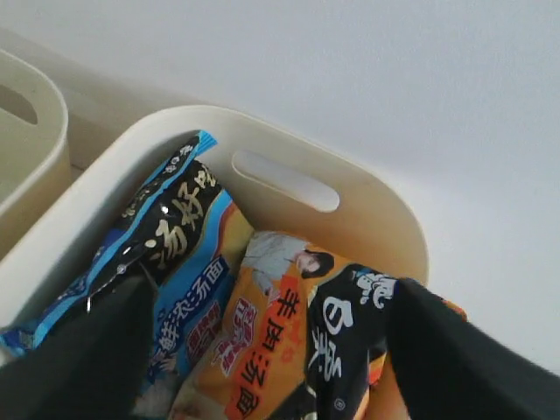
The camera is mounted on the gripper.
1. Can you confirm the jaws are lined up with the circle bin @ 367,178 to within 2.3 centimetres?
No.
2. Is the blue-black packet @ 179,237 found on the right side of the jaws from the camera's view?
No.
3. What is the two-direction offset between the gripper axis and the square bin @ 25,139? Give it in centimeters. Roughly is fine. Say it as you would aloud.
Seventeen centimetres left / zero centimetres up.
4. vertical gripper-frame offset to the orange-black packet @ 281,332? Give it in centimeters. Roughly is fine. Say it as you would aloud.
Seven centimetres down.
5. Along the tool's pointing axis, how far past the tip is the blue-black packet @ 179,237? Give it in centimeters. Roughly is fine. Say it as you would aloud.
Eleven centimetres.
